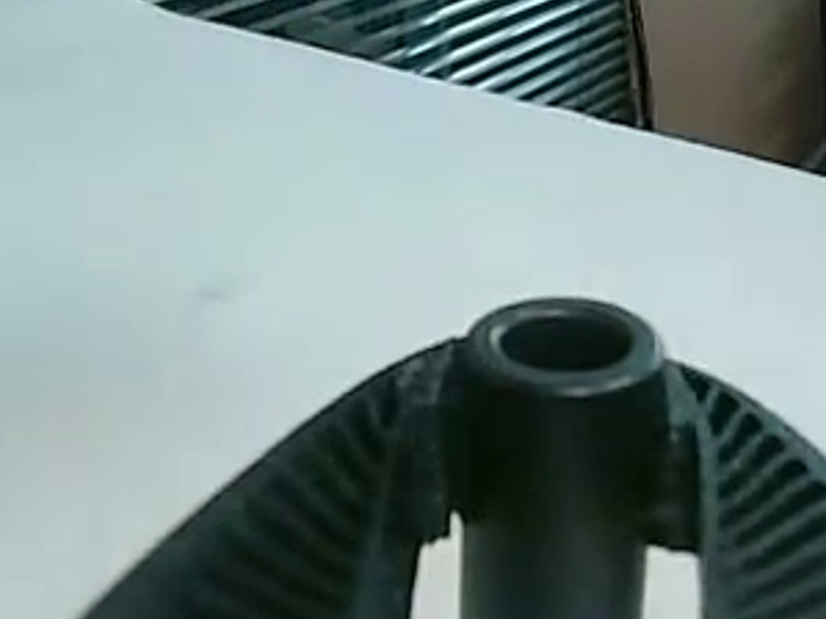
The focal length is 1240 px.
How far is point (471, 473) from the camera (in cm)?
12.5
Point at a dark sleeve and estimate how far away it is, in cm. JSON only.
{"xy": [562, 487], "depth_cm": 12.0}
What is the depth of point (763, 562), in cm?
9.7
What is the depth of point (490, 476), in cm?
12.2
